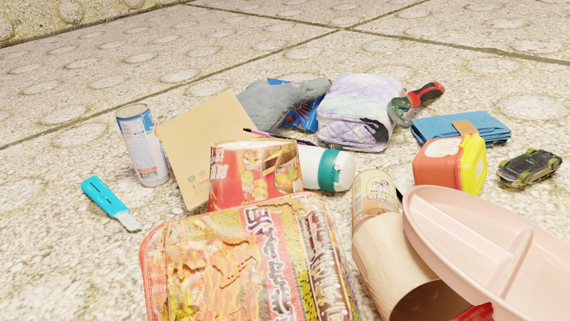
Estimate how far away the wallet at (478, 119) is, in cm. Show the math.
Opposite edges: (410, 127), (511, 131)
Actual span ≈ 16.9 cm
Span in pixels = sqrt((511 - 410)^2 + (131 - 127)^2) = 101 px
Focal length ≈ 410 px
Depth = focal length * actual span / span in pixels = 410 * 16.9 / 101 = 68.6 cm
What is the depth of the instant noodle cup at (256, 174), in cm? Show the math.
Opposite edges: (209, 174), (301, 174)
Actual span ≈ 11.7 cm
Span in pixels = 301 - 209 = 92 px
Depth = focal length * actual span / span in pixels = 410 * 11.7 / 92 = 52.1 cm
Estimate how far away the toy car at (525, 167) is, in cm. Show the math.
Opposite edges: (501, 181), (556, 155)
Actual span ≈ 8.5 cm
Span in pixels = sqrt((556 - 501)^2 + (181 - 155)^2) = 61 px
Depth = focal length * actual span / span in pixels = 410 * 8.5 / 61 = 57.1 cm
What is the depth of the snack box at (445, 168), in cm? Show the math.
Opposite edges: (412, 164), (487, 164)
Actual span ≈ 10.3 cm
Span in pixels = 487 - 412 = 75 px
Depth = focal length * actual span / span in pixels = 410 * 10.3 / 75 = 56.3 cm
